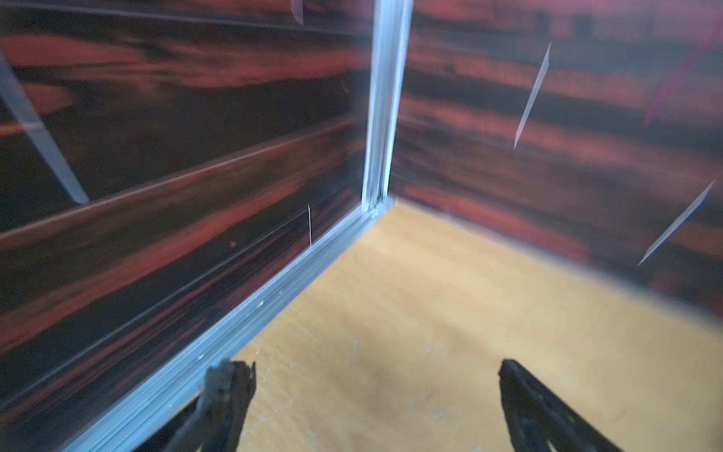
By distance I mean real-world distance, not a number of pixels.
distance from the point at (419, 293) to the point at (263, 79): 12.3 inches
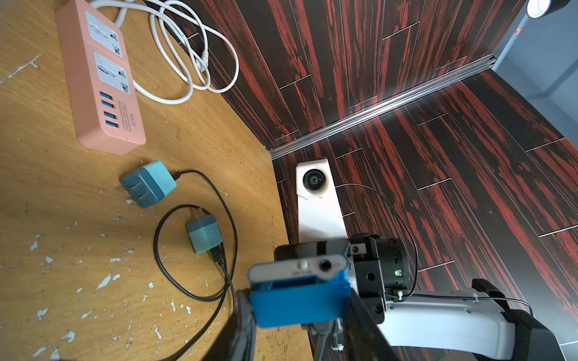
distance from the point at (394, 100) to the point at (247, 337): 37.0 inches
